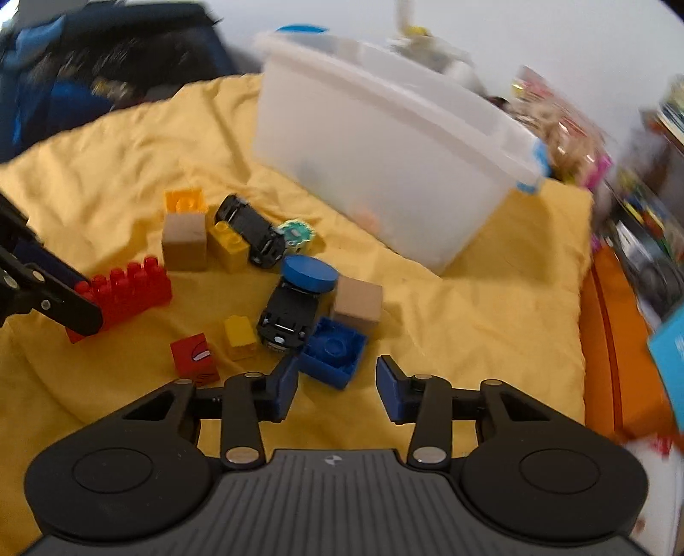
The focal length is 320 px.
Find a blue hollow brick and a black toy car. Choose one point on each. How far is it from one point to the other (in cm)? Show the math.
Blue hollow brick: at (334, 355), depth: about 17.1 cm
Black toy car: at (287, 319), depth: about 17.8 cm
Difference across the image: about 3.3 cm
Depth difference = 17.8 - 17.1 = 0.7 cm
Distance = sqrt(difference across the image^2 + depth difference^2) = sqrt(3.3^2 + 0.7^2) = 3.4 cm
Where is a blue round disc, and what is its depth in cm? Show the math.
Position in the image: (310, 273)
Edges: (281, 265), (336, 283)
Apparent size = sqrt((336 - 281)^2 + (283 - 265)^2) = 58 px
Actual size: about 3.6 cm
Depth = focal length * actual size / apparent size = 320 * 3.6 / 58 = 19.9 cm
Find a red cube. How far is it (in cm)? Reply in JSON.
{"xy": [195, 355], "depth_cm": 14.2}
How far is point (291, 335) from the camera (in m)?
0.170
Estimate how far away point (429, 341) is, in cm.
21.3
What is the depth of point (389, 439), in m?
0.161
